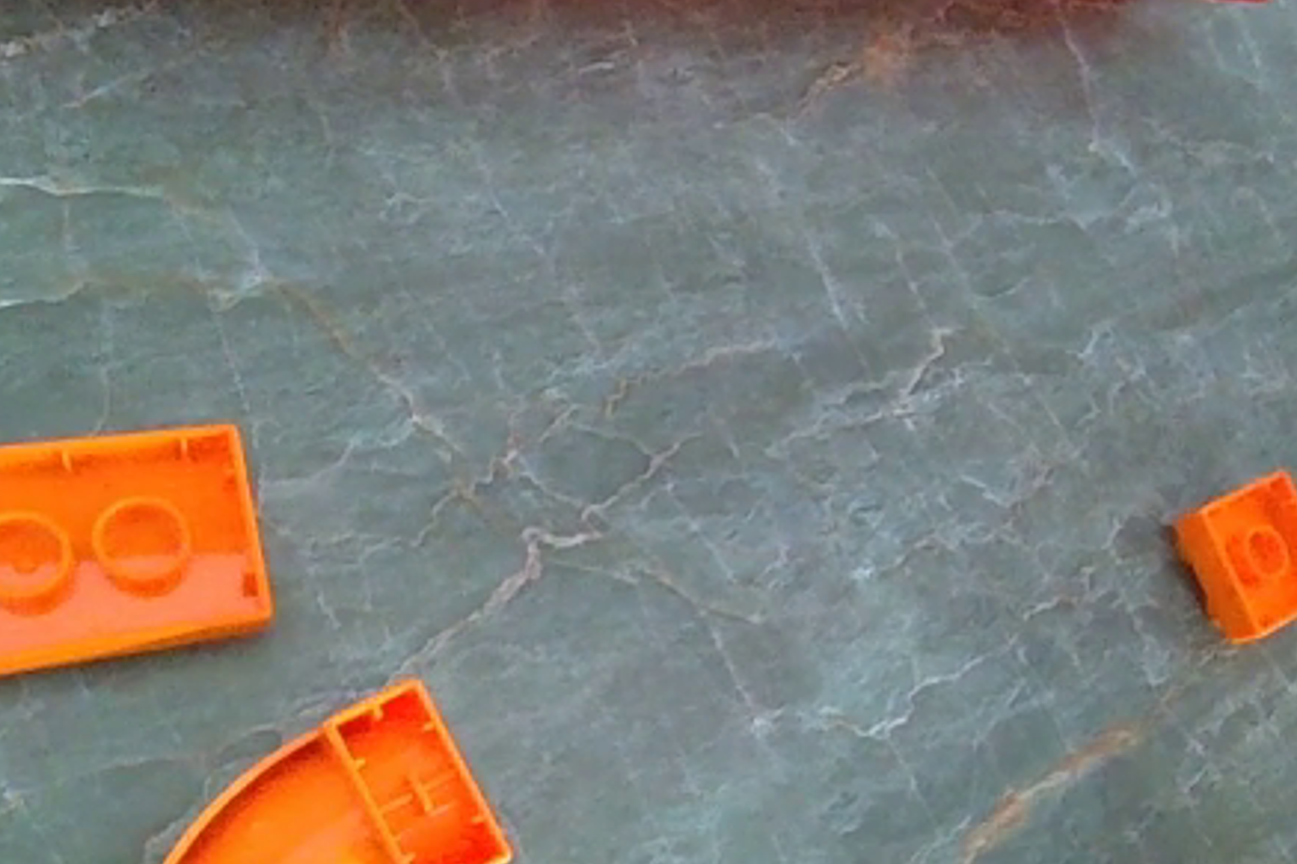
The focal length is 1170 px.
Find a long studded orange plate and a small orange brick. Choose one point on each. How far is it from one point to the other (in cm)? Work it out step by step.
Long studded orange plate: pixel (25, 562), depth ≈ 16.8 cm
Small orange brick: pixel (1256, 556), depth ≈ 27.4 cm
Offset across the image ≈ 22.3 cm
Depth offset = 27.4 - 16.8 = 10.6 cm
Straight-line distance = sqrt(offset across the image^2 + depth offset^2) = sqrt(22.3^2 + 10.6^2) = 24.7 cm
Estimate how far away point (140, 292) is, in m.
0.194
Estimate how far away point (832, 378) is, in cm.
24.7
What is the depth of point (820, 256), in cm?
25.3
